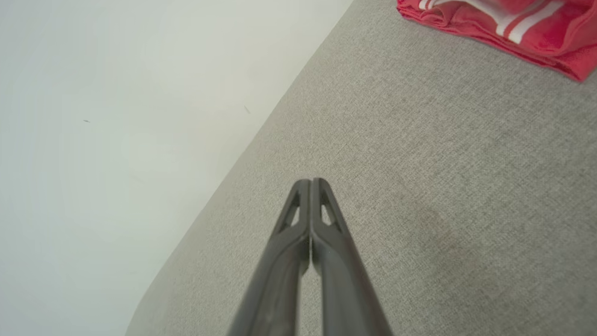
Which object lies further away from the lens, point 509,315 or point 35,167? point 35,167
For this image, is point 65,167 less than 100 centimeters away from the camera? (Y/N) Y
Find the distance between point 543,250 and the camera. ~12 centimeters
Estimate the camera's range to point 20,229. ~69 centimeters
